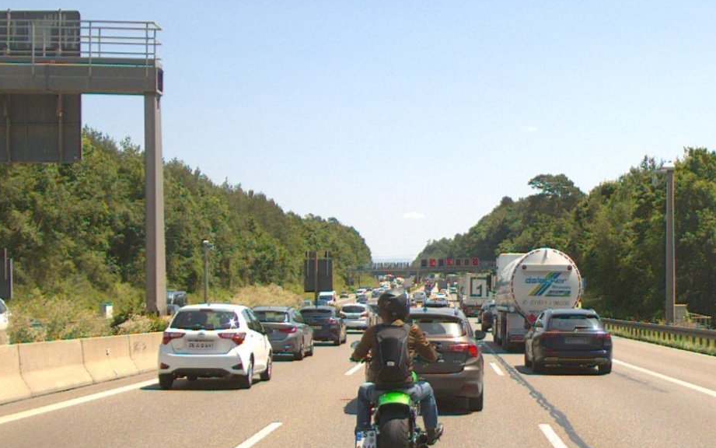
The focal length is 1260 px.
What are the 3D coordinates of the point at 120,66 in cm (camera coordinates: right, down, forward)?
(-631, -398, 3470)

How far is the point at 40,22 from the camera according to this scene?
3485 centimetres

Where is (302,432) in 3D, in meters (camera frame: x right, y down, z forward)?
(-0.68, 2.41, 15.25)

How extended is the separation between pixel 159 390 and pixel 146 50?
45.2 feet

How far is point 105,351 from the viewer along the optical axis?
25.5 m

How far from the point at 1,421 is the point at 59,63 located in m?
19.5

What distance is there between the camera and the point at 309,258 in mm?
80022

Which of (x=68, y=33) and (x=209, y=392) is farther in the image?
(x=68, y=33)

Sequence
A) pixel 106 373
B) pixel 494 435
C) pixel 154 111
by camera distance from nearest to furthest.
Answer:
pixel 494 435, pixel 106 373, pixel 154 111

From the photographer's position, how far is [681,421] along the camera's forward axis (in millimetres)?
16677

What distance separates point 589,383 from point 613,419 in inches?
317

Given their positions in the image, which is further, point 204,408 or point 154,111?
point 154,111

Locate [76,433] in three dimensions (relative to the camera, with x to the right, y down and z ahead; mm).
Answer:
(-3314, 2367, 15101)

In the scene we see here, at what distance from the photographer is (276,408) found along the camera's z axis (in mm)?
18677

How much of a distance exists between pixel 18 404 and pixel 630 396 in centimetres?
1001

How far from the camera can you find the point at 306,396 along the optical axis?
21.2 meters

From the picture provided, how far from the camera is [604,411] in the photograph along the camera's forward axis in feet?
60.2

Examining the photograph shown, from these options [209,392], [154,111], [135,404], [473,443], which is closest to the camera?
[473,443]

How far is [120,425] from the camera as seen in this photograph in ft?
53.4

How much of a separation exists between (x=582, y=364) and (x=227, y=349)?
996cm

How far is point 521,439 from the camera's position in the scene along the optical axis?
14389 mm

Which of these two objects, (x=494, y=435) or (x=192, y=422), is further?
(x=192, y=422)

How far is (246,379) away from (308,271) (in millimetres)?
57353
